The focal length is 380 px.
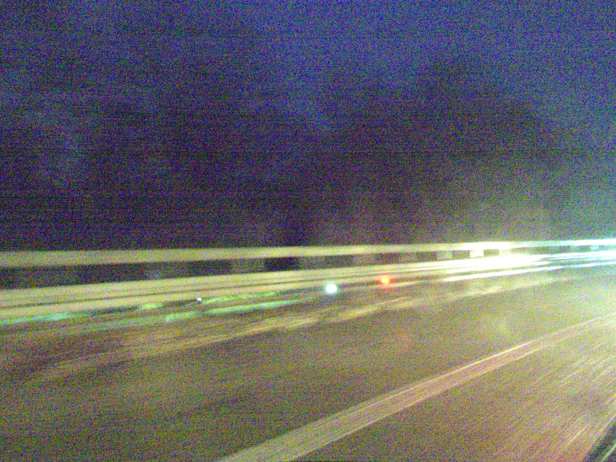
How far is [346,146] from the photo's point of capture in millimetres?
14520

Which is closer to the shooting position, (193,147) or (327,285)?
(327,285)

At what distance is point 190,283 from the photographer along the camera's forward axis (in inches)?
219

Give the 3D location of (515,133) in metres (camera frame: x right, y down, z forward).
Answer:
(8.09, -3.66, 14.52)

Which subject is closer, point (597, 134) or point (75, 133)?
point (75, 133)

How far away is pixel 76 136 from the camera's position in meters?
9.28

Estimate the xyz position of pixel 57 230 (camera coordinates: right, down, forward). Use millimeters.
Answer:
(-31072, -53, 48909)

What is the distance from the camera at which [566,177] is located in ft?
132

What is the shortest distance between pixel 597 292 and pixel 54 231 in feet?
181

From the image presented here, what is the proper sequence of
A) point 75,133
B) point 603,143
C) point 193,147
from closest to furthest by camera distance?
point 75,133 < point 193,147 < point 603,143

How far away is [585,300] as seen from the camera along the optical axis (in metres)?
7.59

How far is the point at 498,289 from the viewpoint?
895 centimetres

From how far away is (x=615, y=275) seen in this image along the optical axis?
11361 mm

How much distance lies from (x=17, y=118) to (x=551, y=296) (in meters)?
16.2

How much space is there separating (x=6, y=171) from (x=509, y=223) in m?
19.7

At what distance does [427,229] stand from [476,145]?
41.5m

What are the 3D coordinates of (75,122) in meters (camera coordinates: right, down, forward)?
(-5.87, -2.66, 9.91)

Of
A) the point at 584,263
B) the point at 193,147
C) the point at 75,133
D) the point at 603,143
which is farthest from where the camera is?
the point at 603,143

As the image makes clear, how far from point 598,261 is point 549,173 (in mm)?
38694

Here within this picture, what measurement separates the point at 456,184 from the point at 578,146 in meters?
35.8

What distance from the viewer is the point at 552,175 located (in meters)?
43.5

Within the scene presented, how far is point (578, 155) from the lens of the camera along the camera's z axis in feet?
122

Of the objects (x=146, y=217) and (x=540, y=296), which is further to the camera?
(x=146, y=217)
